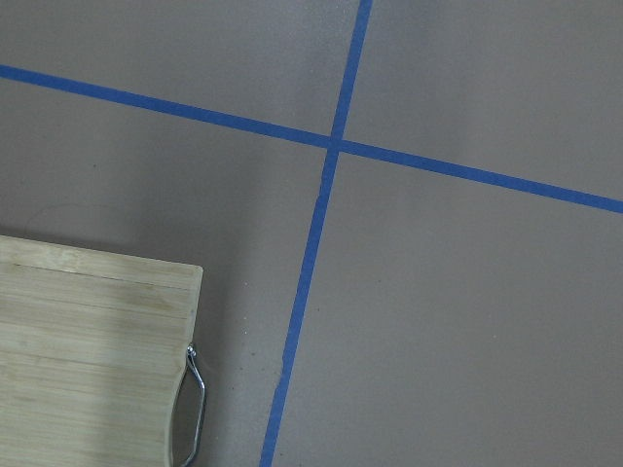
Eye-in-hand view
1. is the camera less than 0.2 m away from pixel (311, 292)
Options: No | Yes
No
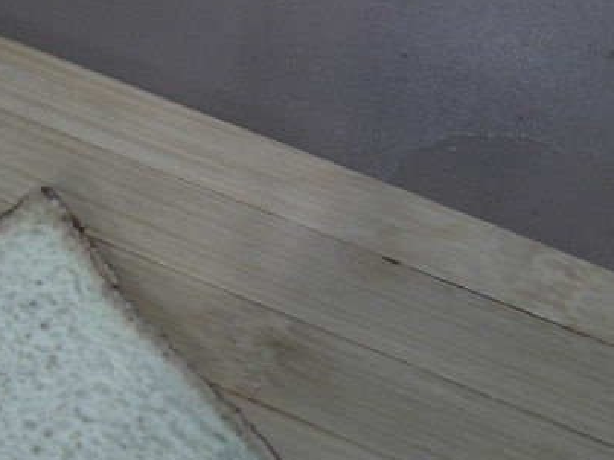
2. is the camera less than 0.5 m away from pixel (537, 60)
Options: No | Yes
Yes
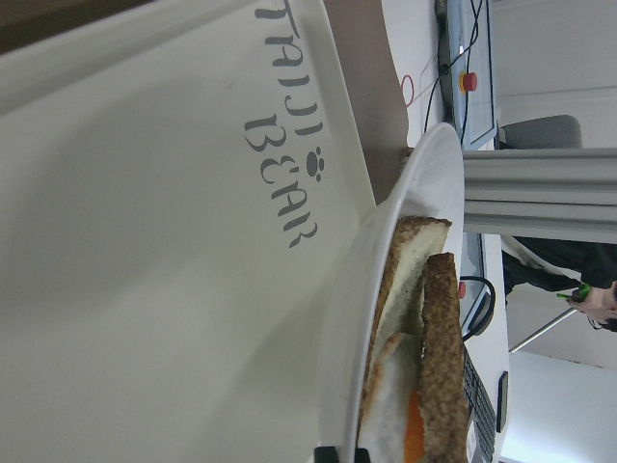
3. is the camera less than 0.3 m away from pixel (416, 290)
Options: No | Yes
Yes
